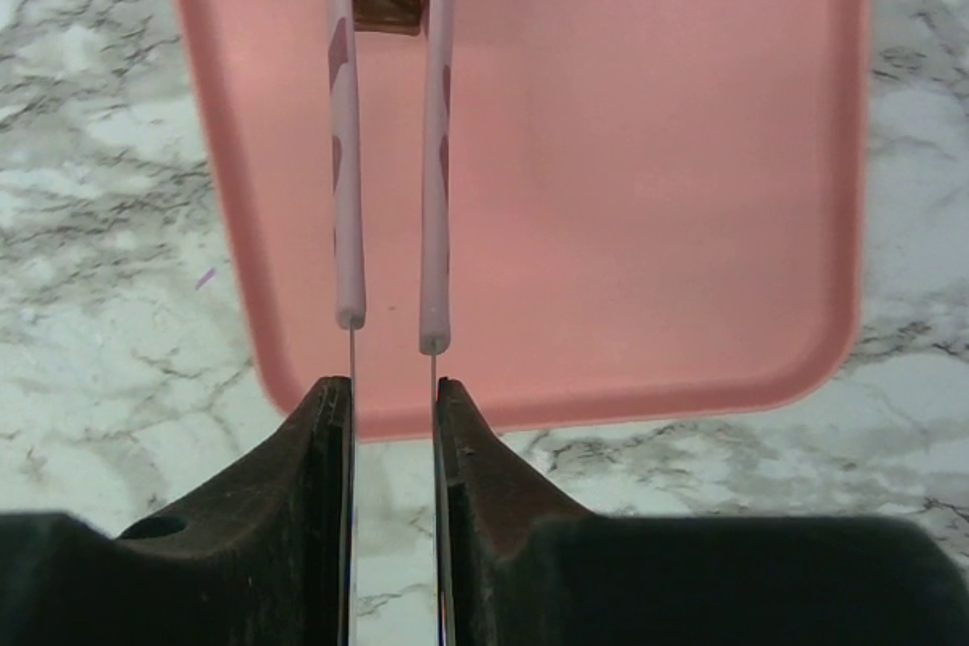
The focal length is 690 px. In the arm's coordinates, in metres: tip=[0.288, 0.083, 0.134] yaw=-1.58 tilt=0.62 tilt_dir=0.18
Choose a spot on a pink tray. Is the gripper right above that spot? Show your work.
Pink tray: pixel (657, 112)
Spot straight below the gripper: (449, 272)
Gap right in the image: about 0.071 m
Gap up in the image: about 0.059 m
Image right, in the arm's axes = (cos(yaw), sin(yaw)) = (cos(-1.58), sin(-1.58)) = (-0.009, -1.000)
Image up, in the arm's axes = (-sin(yaw), cos(yaw)) = (1.000, -0.009)
Move = gap right * image right + gap up * image up = 0.071 * (-0.009, -1.000) + 0.059 * (1.000, -0.009) = (0.058, -0.072) m
Goal = tip + move = (0.288, 0.083) + (0.058, -0.072) = (0.346, 0.011) m
Distance to move = sqrt(0.058^2 + (-0.072)^2) = 0.092 m
Lined up (within 0.02 m)? 0.092 >= 0.02, so no
